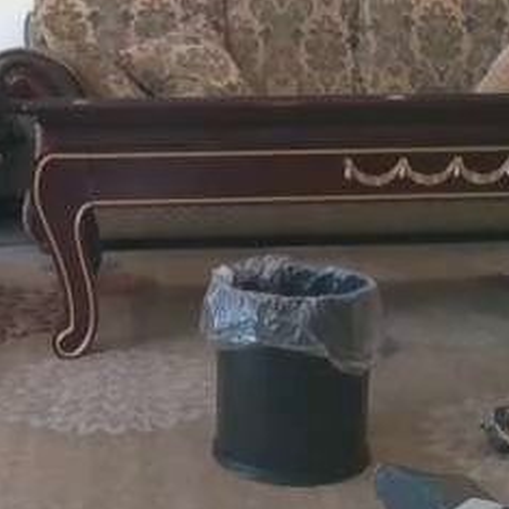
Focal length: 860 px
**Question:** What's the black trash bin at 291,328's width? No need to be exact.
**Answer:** Close to 21 cm.

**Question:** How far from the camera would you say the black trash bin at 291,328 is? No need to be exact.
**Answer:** Maybe 111 cm.

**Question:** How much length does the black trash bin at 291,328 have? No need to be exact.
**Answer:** It comes to about 34 cm.

